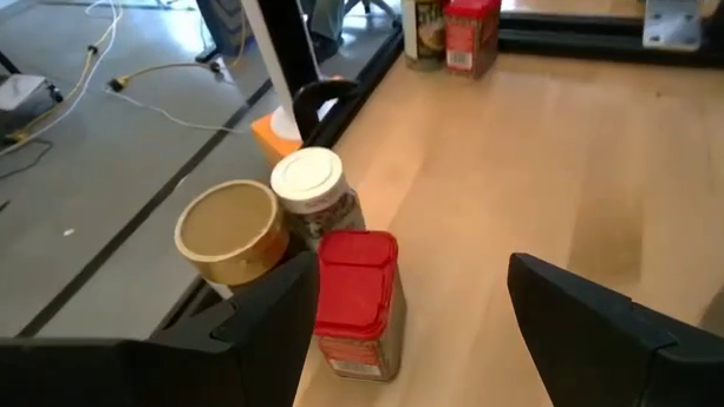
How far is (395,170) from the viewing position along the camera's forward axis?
0.372 m

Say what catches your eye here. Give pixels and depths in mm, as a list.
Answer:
- white-lid jar (311, 195): 218 mm

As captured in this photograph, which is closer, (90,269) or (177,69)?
(90,269)

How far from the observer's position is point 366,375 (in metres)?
0.240

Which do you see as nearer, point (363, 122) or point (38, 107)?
point (363, 122)

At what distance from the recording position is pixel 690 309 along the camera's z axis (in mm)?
243

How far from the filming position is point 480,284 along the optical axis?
0.917ft

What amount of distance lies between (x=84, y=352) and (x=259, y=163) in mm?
1817

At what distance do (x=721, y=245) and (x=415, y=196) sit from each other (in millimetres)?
228

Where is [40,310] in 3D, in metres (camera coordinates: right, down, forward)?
(-1.192, 0.399, 1.429)

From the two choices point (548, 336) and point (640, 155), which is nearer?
point (548, 336)

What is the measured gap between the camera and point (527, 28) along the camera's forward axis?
1.618 feet

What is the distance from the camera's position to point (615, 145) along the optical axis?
0.347 meters

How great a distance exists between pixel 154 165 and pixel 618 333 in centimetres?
213.9

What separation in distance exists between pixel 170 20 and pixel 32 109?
1.277 metres

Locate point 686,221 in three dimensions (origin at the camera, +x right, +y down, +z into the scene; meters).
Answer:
(0.249, 0.014, 0.284)

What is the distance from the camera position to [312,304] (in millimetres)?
98

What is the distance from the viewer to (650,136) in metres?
0.347
